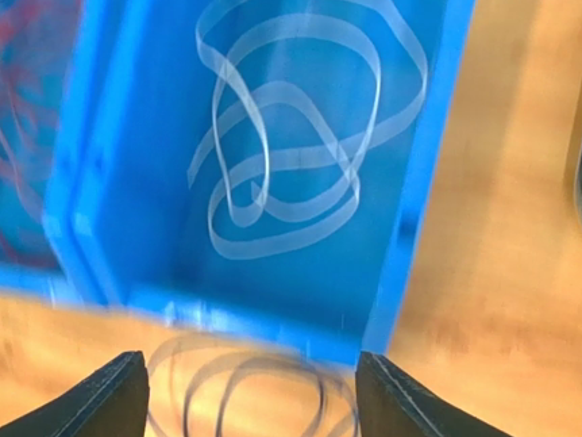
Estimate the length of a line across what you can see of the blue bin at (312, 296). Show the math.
Real size ≈ 15.0 cm
Edge pixels: (104, 95), (430, 175)
Apparent size = sqrt((430 - 104)^2 + (175 - 95)^2) = 336 px
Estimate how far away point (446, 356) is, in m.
0.334
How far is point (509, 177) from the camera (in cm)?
33.2
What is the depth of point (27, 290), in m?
0.332
